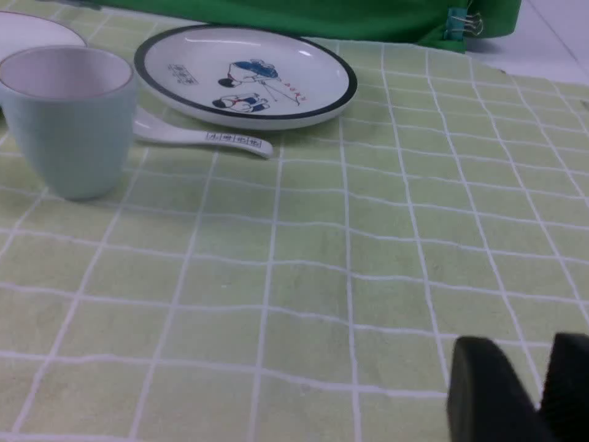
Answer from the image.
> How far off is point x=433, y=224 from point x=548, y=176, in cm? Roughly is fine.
Approximately 13 centimeters
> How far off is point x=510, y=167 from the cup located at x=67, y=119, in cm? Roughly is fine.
Approximately 32 centimeters
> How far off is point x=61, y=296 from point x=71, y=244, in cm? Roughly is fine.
Approximately 4 centimeters
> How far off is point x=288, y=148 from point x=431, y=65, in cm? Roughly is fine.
Approximately 24 centimeters
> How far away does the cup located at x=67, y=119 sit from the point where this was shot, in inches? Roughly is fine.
Approximately 12 inches
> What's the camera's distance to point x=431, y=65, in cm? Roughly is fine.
Approximately 58 centimeters
